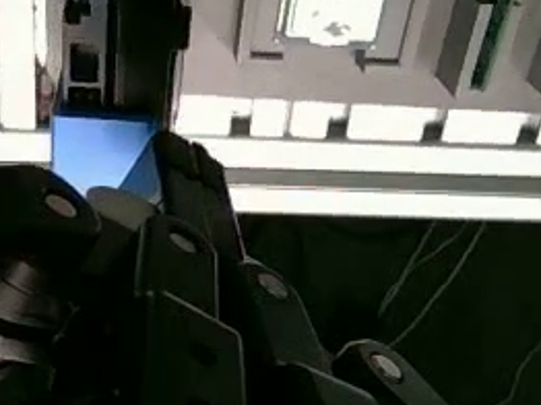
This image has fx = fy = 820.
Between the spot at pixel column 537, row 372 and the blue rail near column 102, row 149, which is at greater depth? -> spot at pixel column 537, row 372
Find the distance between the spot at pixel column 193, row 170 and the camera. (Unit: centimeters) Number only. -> 15.6
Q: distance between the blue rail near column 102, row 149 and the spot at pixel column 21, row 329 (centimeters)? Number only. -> 6.2
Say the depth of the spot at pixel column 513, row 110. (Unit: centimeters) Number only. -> 34.9
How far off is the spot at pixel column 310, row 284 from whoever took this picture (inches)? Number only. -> 56.9
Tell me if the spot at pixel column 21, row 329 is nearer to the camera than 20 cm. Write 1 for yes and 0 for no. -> 1
